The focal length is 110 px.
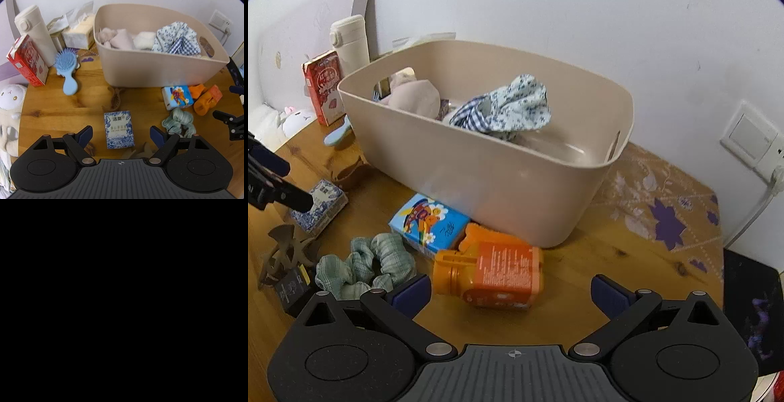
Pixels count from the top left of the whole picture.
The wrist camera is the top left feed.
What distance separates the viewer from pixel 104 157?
19.0 cm

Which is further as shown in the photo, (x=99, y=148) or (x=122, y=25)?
(x=122, y=25)

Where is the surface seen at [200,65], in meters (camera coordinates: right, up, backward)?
(0.136, 0.060, -0.156)

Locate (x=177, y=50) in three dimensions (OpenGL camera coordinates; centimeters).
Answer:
(11.7, 10.2, -19.7)

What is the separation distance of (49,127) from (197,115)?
0.340 metres

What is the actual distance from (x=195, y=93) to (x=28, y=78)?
39.8 cm

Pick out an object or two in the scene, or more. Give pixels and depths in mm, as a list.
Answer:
- blue-and-white tissue pack (119, 129): 190 mm
- wooden table (61, 110): 222 mm

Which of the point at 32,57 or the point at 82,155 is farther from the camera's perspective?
the point at 32,57

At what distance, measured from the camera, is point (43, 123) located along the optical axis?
0.208 m

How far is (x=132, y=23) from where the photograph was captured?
27.0cm

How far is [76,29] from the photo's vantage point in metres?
0.240

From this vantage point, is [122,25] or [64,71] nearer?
[64,71]

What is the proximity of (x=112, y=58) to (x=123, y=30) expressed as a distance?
0.108 m

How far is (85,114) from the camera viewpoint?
0.222 metres

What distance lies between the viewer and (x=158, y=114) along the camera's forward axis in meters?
0.227

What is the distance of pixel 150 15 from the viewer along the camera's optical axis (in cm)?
24.7

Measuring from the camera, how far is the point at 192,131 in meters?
0.186

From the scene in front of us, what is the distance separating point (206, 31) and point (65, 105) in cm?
42.3
